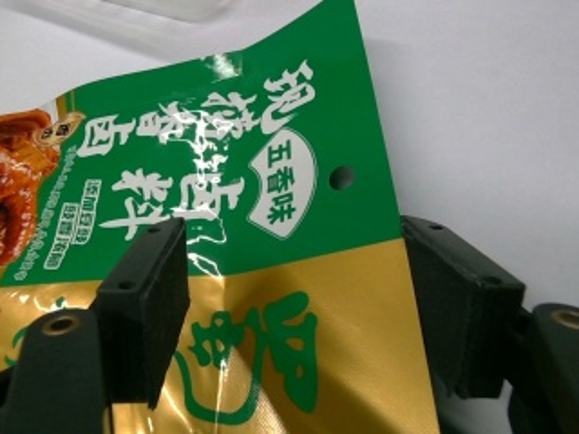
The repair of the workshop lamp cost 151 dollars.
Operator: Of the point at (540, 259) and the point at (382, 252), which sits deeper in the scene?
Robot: The point at (540, 259).
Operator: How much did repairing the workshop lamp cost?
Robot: Repairing the workshop lamp cost 151 dollars.
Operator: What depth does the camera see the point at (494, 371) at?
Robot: About 7.4 centimetres.
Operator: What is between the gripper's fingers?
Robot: A green and gold packet
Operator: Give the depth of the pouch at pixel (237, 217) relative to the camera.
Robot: About 12.6 centimetres.
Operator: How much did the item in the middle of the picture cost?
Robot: I can't tell its price from the photo.
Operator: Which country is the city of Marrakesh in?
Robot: Marrakesh is in Morocco.
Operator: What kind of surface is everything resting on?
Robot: A plain white surface
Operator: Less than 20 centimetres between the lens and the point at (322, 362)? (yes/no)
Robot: Yes.
